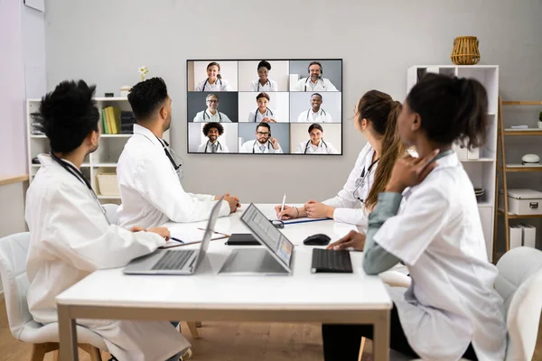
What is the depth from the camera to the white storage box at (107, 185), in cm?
456.2
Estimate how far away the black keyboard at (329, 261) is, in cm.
178.3
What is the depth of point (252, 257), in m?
1.78
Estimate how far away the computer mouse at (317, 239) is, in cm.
209.6
